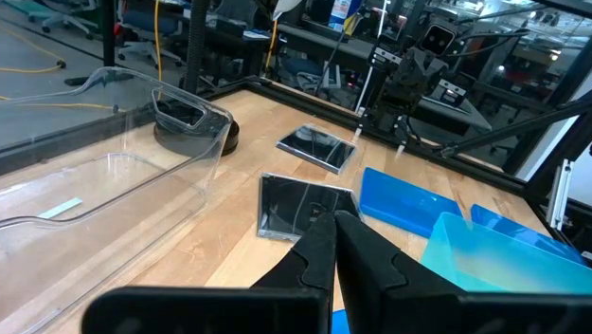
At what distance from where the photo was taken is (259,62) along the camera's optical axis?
2248 millimetres

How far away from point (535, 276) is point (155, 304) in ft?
1.53

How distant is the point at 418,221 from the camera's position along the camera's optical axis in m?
0.46

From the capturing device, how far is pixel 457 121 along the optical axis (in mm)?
1028

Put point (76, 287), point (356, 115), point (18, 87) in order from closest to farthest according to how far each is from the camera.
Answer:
1. point (76, 287)
2. point (356, 115)
3. point (18, 87)

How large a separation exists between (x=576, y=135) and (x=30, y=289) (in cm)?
89.0

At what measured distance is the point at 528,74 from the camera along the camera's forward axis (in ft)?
10.61

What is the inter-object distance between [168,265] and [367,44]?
1.16m

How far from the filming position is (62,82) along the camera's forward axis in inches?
104.03

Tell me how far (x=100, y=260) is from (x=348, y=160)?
431mm

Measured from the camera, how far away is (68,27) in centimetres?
408.8

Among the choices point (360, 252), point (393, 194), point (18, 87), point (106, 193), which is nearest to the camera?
point (360, 252)

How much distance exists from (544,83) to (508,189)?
3463mm

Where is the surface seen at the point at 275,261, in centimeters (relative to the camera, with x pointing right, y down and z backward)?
(-2.2, 9.9, -32.2)

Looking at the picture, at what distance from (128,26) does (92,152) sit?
4240mm

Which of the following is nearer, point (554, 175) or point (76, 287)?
point (76, 287)

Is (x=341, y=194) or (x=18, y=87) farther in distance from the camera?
(x=18, y=87)

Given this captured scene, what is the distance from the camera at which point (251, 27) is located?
2.58m

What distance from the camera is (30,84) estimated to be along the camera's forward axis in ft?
8.06

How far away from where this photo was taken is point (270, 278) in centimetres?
6.1

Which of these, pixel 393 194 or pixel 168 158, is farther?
pixel 393 194

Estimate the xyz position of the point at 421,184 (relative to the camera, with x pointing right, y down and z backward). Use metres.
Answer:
(0.244, 0.034, -0.596)

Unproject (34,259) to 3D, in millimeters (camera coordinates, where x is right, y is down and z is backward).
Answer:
(-207, 73, -240)
